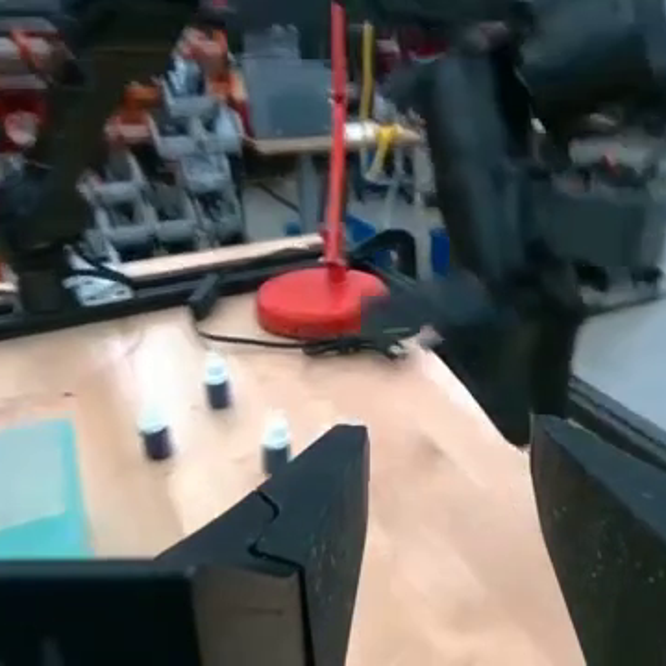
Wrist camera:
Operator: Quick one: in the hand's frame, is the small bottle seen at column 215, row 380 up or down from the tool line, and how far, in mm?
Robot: 150 millimetres down.
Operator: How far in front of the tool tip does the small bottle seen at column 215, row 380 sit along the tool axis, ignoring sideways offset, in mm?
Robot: Around 352 millimetres.
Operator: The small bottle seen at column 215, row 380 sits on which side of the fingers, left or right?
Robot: Left.
